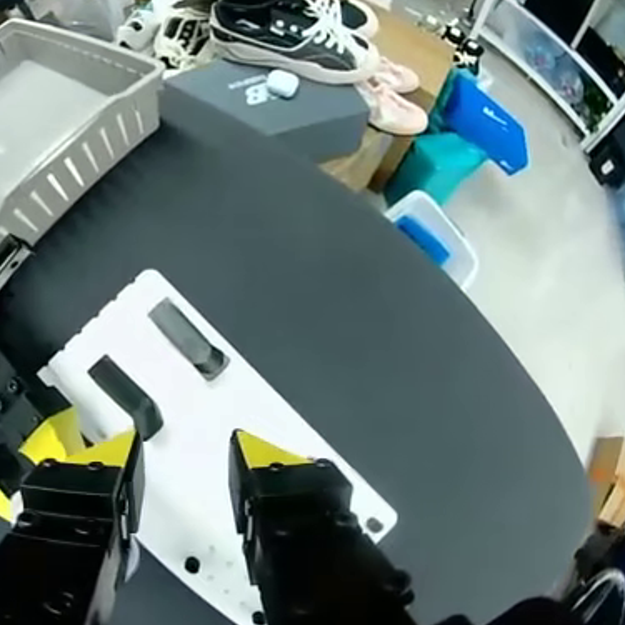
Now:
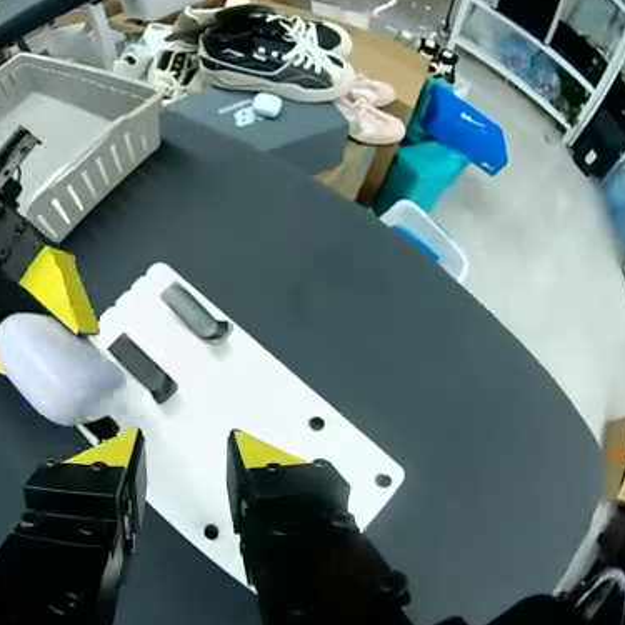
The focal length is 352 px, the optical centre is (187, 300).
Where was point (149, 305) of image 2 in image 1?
[135, 323]
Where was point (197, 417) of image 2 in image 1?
[186, 446]
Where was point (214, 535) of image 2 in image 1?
[195, 569]
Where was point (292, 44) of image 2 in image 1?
[313, 19]
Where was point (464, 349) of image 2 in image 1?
[476, 385]
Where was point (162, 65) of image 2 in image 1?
[170, 33]
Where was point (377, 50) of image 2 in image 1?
[400, 33]
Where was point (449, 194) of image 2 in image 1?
[464, 188]
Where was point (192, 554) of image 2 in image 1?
[175, 584]
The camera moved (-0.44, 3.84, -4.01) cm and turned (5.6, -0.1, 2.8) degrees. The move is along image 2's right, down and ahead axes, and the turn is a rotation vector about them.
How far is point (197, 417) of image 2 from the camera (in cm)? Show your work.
Match in image 1: (186, 446)
Lens distortion: too large to triangulate
Estimated depth ~ 27.3 cm
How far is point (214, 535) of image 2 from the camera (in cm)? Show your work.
Match in image 1: (195, 569)
Lens distortion: too large to triangulate
Estimated depth ~ 23.0 cm
